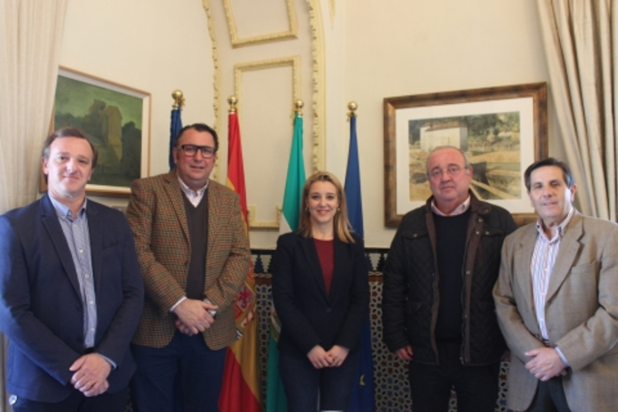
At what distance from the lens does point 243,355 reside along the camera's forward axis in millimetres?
2635

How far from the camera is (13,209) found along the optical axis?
1688 mm

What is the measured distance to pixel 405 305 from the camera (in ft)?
6.98

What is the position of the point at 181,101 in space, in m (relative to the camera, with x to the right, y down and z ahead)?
(-0.69, -0.57, 2.64)

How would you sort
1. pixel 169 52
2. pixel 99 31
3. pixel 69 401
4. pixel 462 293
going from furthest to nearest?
1. pixel 169 52
2. pixel 99 31
3. pixel 462 293
4. pixel 69 401

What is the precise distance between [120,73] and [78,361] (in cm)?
162

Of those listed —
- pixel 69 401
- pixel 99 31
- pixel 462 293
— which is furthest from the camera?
pixel 99 31

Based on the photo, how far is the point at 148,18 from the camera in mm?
2791

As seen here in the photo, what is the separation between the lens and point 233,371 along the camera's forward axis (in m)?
2.61

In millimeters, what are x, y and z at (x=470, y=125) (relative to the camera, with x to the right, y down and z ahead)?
(1006, -502, 3043)

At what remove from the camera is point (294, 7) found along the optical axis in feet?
10.4

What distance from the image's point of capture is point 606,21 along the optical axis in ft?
8.64

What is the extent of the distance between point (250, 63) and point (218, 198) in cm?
147

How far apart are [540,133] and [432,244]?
1.34 meters

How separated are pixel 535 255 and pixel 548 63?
57.9 inches

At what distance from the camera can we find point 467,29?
121 inches

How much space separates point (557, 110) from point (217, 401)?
93.3 inches

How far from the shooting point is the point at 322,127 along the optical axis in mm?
3141

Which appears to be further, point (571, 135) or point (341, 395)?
point (571, 135)

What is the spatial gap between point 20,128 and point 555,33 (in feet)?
9.08

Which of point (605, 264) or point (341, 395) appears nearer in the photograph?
point (605, 264)

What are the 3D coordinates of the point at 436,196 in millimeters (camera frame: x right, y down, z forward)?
(554, -41, 2115)

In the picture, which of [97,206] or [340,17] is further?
[340,17]
